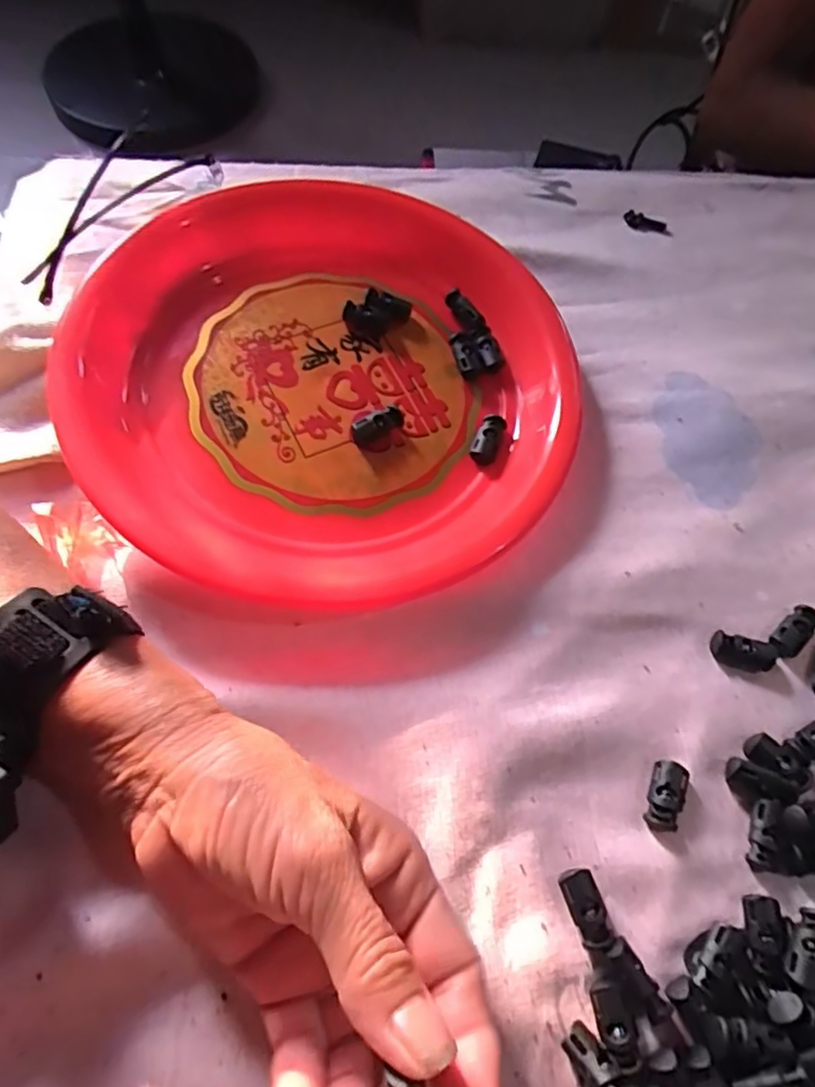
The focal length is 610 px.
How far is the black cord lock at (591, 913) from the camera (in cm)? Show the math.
Edges: (572, 870), (605, 954)
Real size ~ 3.5 cm
Apparent size = sqrt((605 - 572)**2 + (954 - 870)**2) = 90 px
Distance = focal length * real size / apparent size = 610 * 3.5 / 90 = 23.7 cm
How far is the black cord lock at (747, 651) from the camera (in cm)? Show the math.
Edges: (709, 645), (777, 662)
Real size ~ 3.3 cm
Apparent size = sqrt((777 - 709)**2 + (662 - 645)**2) = 70 px
Distance = focal length * real size / apparent size = 610 * 3.3 / 70 = 28.8 cm
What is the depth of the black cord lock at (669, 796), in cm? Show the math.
Edges: (674, 761), (658, 832)
Real size ~ 3.1 cm
Apparent size = sqrt((674 - 658)**2 + (832 - 761)**2) = 73 px
Distance = focal length * real size / apparent size = 610 * 3.1 / 73 = 25.9 cm
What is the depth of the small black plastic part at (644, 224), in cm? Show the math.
Edges: (623, 217), (670, 232)
Real size ~ 3.4 cm
Apparent size = sqrt((670 - 623)**2 + (232 - 217)**2) = 49 px
Distance = focal length * real size / apparent size = 610 * 3.4 / 49 = 42.3 cm
